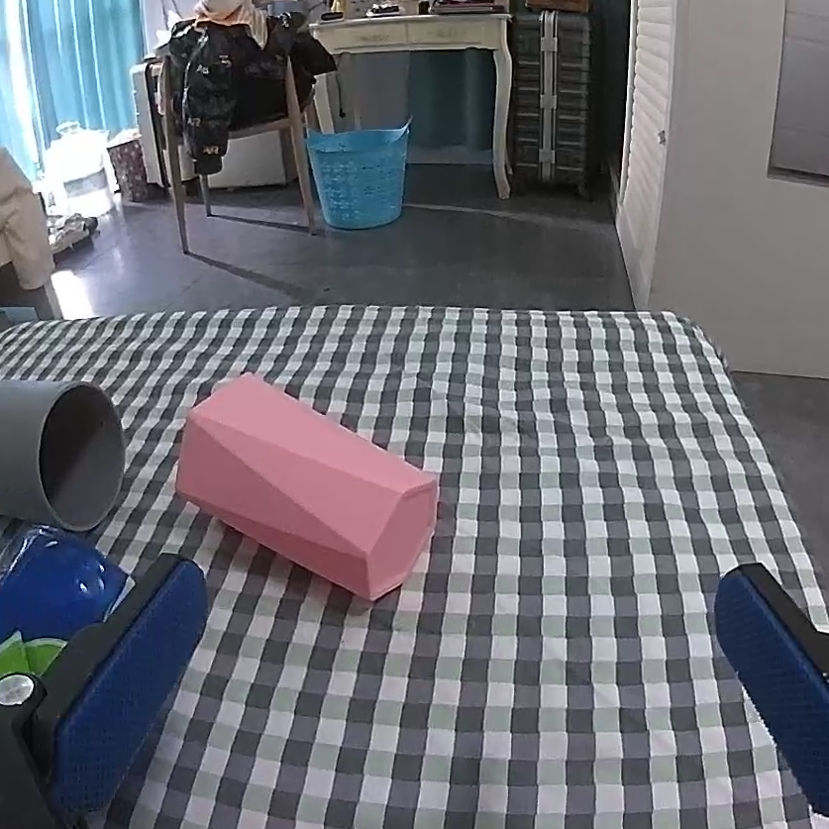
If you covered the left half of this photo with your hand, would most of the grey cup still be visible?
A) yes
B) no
B)
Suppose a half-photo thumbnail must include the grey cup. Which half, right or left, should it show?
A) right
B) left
B)
